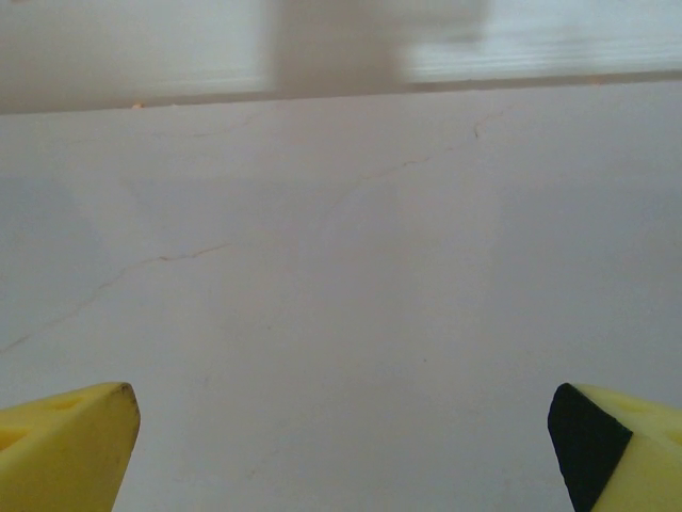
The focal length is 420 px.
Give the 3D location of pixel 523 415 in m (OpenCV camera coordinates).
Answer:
(0.079, 0.068, 0.178)

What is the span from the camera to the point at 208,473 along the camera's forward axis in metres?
0.18

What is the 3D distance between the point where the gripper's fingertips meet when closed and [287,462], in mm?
105

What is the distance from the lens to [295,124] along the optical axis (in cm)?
38.9

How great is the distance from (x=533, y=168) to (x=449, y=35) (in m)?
0.17

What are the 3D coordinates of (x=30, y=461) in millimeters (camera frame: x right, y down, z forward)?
(-48, 32, 64)

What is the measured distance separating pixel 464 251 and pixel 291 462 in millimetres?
149

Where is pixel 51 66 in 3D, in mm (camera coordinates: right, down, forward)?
(-345, -227, 498)

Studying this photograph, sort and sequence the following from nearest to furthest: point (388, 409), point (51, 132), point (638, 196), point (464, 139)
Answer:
point (388, 409)
point (638, 196)
point (464, 139)
point (51, 132)

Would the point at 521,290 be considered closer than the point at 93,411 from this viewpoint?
No

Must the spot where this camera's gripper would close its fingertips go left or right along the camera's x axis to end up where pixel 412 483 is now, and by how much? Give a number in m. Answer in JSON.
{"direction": "right", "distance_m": 0.028}

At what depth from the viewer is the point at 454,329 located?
213 millimetres

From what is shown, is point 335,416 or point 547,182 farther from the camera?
point 547,182

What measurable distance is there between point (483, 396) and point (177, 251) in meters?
0.21

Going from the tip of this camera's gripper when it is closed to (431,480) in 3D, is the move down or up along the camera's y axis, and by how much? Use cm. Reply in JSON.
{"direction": "down", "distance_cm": 5.6}

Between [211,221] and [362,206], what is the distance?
112 millimetres

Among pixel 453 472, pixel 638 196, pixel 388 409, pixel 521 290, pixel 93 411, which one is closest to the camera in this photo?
pixel 93 411

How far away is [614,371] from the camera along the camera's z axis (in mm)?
185

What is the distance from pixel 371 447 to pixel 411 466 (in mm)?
18

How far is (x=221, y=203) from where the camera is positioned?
32.1 centimetres

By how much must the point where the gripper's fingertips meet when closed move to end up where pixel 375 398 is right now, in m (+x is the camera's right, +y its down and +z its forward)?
(0.016, 0.032, 0.100)

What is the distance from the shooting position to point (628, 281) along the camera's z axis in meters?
0.22

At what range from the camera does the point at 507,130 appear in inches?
12.93

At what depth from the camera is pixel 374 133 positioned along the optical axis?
14.01 inches

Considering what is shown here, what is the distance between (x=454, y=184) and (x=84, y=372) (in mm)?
258

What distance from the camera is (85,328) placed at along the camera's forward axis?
9.95 inches

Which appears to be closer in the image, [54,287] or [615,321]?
[615,321]
